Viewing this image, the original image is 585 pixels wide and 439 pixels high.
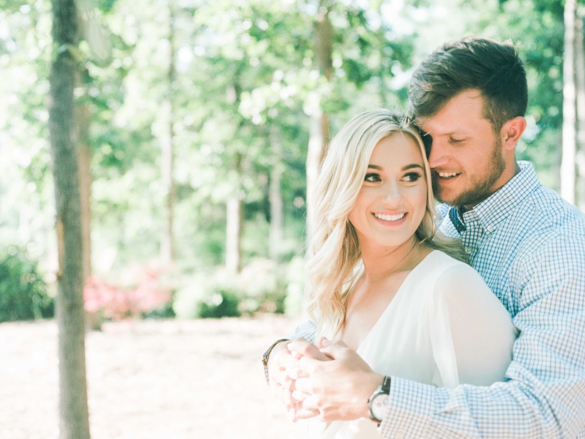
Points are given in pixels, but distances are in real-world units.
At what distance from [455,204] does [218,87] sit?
50.6ft

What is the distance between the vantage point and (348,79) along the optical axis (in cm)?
916

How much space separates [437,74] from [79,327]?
262 centimetres

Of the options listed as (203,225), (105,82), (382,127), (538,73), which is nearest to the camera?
(382,127)

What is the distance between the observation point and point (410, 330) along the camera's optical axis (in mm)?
2002

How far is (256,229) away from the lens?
28.7 m

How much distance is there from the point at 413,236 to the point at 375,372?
27.2 inches

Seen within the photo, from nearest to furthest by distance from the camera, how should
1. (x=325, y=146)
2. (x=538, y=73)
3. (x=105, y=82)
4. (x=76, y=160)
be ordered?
1. (x=76, y=160)
2. (x=325, y=146)
3. (x=105, y=82)
4. (x=538, y=73)

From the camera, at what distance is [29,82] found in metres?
8.83

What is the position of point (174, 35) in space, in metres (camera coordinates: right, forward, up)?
(-3.50, 17.22, 5.45)

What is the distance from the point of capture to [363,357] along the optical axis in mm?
2123

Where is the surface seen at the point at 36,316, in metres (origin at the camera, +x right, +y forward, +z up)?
(-6.88, 15.62, -2.62)

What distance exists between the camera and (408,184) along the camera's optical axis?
227 cm

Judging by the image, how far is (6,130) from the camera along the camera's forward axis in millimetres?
10537

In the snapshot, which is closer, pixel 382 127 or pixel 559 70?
pixel 382 127

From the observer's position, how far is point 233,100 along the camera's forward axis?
1745 cm

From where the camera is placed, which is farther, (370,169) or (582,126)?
(582,126)

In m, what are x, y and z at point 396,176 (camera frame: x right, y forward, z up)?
(0.40, 2.25, 0.17)

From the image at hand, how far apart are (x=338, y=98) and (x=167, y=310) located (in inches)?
376

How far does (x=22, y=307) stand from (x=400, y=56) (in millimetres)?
12153

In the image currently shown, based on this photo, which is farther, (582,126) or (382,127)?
(582,126)

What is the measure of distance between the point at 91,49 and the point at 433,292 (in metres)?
2.79

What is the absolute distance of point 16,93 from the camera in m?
9.54
